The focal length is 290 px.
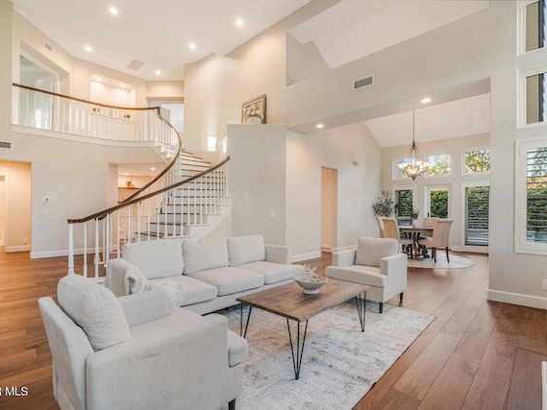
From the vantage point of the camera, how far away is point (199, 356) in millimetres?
1570

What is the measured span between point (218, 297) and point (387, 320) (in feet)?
6.24

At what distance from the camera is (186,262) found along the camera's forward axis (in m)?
3.43

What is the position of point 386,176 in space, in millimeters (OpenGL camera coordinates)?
(3862, 985, -9894)

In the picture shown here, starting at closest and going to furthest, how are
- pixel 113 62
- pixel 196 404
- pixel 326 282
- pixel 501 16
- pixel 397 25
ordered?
1. pixel 196 404
2. pixel 326 282
3. pixel 501 16
4. pixel 397 25
5. pixel 113 62

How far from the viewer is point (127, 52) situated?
326 inches

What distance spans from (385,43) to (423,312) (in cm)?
598

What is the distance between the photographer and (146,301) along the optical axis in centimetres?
195

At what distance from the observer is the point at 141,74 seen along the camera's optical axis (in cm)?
967

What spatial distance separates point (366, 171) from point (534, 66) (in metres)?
5.54

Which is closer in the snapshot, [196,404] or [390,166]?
[196,404]

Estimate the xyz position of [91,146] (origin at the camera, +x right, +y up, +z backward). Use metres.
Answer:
(-4.78, 1.54, -7.36)

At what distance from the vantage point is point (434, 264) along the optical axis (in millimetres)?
6334

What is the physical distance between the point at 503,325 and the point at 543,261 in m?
1.15

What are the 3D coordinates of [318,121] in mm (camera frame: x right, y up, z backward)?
(886, 1657, -5693)

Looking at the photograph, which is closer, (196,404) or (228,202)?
(196,404)

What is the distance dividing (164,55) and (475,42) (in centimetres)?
786

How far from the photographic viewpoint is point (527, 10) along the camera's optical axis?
3702mm

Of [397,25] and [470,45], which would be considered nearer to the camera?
[470,45]

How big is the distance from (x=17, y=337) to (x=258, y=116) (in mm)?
5677

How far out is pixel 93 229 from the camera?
728 centimetres

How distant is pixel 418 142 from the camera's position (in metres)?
9.24

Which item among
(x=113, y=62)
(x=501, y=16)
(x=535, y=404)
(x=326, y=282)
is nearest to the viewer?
(x=535, y=404)
